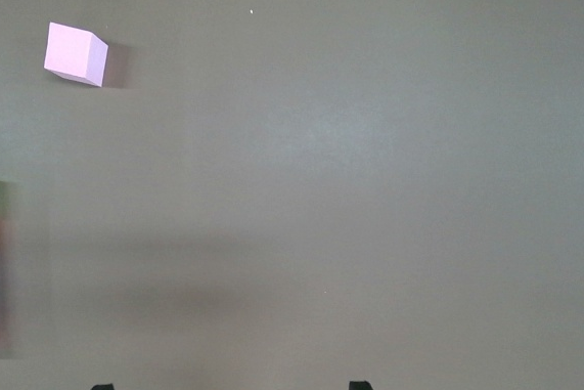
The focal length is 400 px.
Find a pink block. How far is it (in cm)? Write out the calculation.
Pixel: (76, 54)
Edges: (69, 79), (81, 29)
Apparent size = sqrt((81 - 69)**2 + (79 - 29)**2) = 51 px
True size ~ 6.9 cm
Depth = focal length * true size / apparent size = 400 * 6.9 / 51 = 54.1 cm
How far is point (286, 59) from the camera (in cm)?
60.4
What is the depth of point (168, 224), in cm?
64.9
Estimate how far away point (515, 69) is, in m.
0.602
